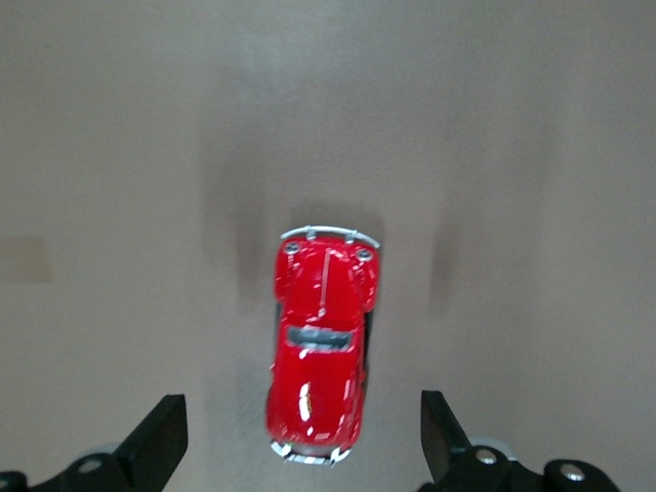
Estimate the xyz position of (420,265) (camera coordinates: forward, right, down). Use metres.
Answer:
(0.186, 0.042, 0.007)

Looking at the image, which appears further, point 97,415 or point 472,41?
point 97,415

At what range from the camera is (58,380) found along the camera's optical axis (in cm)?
20.5

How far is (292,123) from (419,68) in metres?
0.06

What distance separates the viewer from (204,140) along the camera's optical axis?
0.18 m

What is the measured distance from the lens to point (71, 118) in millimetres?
180

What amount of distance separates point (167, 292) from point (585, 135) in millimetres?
205

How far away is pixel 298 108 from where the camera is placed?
6.90 inches

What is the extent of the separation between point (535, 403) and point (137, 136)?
0.23 metres

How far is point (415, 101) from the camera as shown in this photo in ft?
0.57

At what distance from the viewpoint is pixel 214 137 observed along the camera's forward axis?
17.9cm

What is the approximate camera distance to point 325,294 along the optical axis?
161mm

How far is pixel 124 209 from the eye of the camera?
18.7 cm

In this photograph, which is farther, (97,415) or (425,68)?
(97,415)

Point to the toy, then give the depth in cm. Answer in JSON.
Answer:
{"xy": [321, 349], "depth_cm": 16.0}

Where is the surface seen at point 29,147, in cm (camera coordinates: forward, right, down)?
(18.4, -14.1, -4.8)

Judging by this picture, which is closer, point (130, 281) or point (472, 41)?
point (472, 41)

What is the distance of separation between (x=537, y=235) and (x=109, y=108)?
203 millimetres
